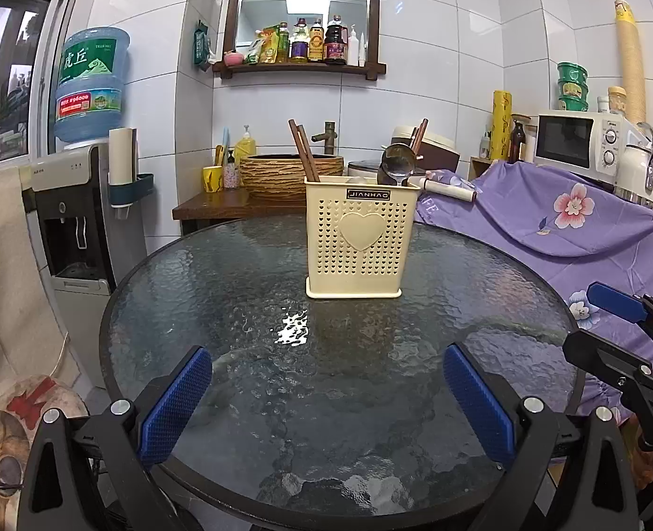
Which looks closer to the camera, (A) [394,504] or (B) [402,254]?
(A) [394,504]

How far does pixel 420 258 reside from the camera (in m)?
0.54

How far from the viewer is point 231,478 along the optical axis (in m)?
0.16

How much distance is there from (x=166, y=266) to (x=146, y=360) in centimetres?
25.4

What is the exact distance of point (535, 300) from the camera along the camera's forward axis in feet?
1.30

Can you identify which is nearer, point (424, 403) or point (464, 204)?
point (424, 403)

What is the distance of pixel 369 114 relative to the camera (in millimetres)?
1206

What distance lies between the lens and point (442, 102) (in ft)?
3.89

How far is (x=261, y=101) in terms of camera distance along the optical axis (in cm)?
114.7

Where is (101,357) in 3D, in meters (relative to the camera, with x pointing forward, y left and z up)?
(0.243, 0.257, -0.105)

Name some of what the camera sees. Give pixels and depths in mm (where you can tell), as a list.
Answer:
- cream utensil holder (359,238): 360 mm
- metal spoon (397,164): 353 mm
- purple floral cloth (564,224): 672 mm
- round glass tabletop (234,322)

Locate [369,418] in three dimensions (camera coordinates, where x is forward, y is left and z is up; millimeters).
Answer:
(216, -35, -128)

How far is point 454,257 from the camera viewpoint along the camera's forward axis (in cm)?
55.8

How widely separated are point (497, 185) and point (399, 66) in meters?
0.72

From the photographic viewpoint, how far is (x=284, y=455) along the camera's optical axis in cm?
18.1

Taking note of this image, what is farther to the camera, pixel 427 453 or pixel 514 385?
pixel 514 385

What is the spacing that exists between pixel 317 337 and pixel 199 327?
0.14m
